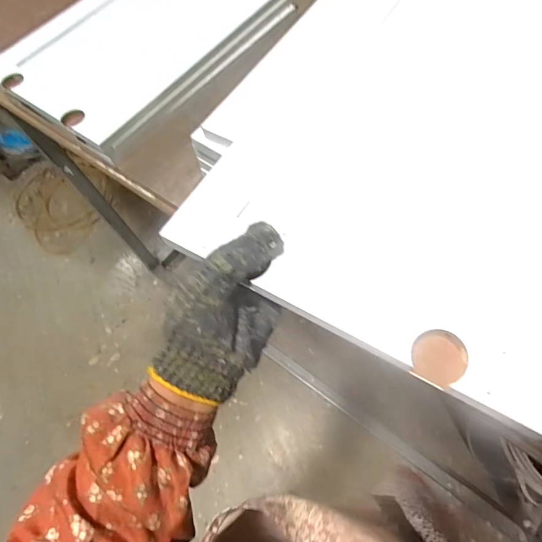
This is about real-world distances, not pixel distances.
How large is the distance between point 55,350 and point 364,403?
1.08 metres

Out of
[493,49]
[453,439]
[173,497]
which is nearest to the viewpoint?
[173,497]

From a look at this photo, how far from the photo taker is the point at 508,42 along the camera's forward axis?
0.38 m

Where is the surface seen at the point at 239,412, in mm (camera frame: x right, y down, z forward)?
(-95, 448, 1220)

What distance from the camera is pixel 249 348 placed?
273 mm

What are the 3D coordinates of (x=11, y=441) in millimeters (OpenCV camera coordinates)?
(-853, 570, 1347)

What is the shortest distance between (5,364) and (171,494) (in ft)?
4.59

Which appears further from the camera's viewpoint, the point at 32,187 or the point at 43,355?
the point at 32,187

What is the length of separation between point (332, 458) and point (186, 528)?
1006 mm

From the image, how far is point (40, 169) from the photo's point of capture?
181.3 cm

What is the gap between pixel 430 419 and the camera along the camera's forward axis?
1021mm

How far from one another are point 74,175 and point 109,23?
44.6 cm

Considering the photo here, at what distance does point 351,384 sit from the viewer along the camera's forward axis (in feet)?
3.77

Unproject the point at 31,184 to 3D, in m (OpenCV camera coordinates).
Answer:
(-1.007, -0.361, 1.754)

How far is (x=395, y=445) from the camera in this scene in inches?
43.24

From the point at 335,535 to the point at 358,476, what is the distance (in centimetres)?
99.2

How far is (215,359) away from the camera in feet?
0.86

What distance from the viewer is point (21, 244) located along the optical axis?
162.9 cm

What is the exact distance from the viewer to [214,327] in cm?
25.5

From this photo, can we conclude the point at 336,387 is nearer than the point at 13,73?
No

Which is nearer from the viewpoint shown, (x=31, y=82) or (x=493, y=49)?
(x=493, y=49)

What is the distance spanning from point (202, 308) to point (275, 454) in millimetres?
1066

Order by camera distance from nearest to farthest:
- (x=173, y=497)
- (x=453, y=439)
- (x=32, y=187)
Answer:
1. (x=173, y=497)
2. (x=453, y=439)
3. (x=32, y=187)
